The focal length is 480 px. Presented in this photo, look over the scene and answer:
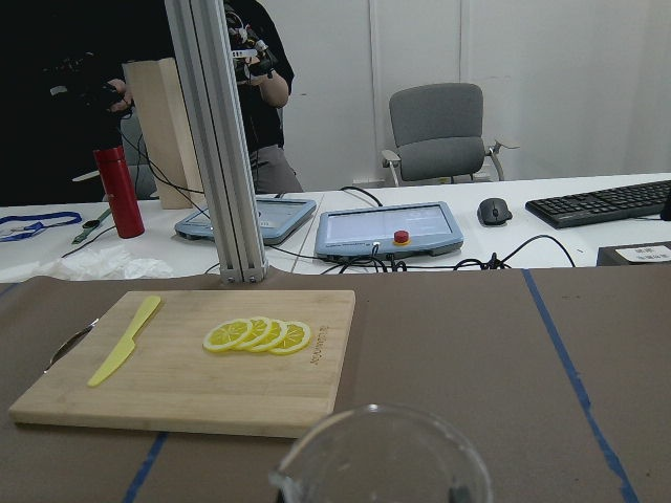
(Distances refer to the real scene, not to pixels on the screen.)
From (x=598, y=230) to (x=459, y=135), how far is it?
139.1 cm

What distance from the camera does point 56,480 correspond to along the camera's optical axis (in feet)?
1.394

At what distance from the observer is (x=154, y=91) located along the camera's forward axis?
1243mm

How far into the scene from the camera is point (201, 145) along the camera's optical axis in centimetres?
62.3

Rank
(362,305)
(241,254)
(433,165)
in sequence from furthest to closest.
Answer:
(433,165) > (241,254) > (362,305)

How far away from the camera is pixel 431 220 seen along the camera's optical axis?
3.466 ft

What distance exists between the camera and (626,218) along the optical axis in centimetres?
104.1

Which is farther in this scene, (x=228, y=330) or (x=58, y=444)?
(x=228, y=330)

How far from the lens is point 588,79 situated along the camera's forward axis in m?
2.333

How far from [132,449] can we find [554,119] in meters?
2.506

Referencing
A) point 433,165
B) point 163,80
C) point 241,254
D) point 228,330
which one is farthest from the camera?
point 433,165

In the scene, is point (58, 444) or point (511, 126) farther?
point (511, 126)

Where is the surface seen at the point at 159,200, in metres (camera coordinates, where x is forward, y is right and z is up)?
(1.452, -0.530, 0.148)

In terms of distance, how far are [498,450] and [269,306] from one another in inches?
12.60

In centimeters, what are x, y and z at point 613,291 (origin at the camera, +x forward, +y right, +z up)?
(61.2, 35.0, -5.3)

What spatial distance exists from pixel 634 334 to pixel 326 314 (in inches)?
13.63

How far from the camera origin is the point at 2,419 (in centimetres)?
50.2

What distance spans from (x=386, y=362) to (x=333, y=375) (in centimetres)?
6.9

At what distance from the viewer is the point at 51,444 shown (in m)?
0.464

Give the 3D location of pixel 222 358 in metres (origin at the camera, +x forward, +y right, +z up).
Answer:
(0.532, -0.125, -0.120)

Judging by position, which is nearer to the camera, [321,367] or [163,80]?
[321,367]

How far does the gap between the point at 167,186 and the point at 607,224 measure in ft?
3.618

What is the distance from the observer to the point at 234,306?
0.628 meters
